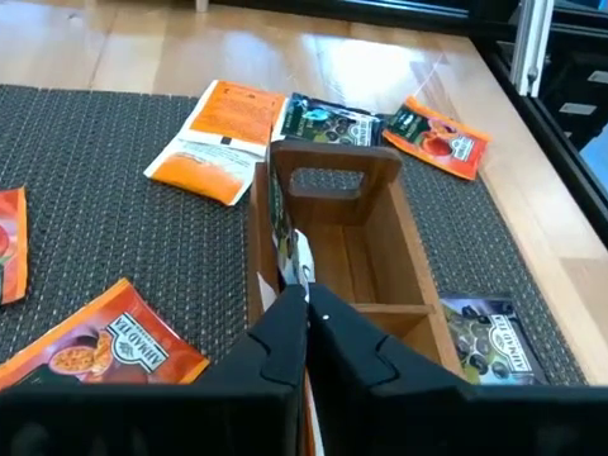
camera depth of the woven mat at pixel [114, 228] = 8.9 in
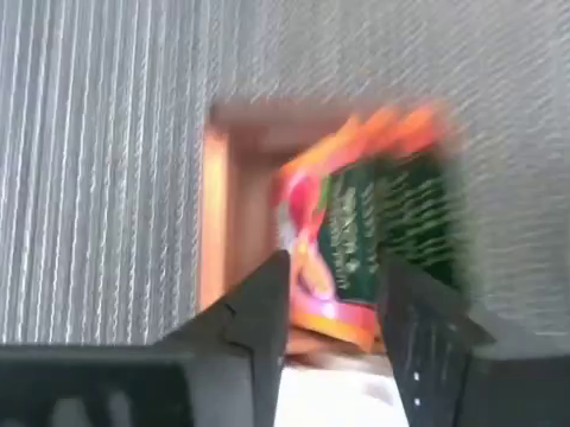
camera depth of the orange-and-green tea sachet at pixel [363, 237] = 4.9 in
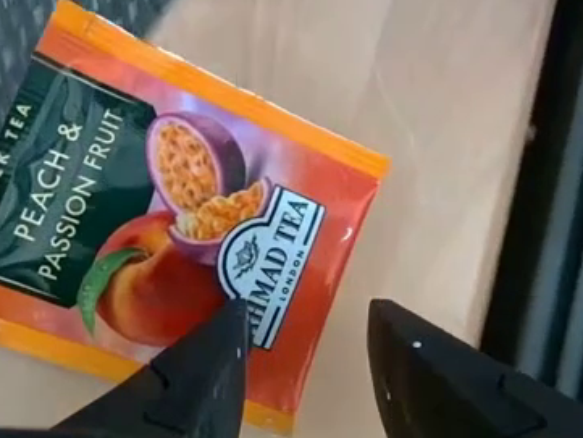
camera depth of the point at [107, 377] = 4.0 in
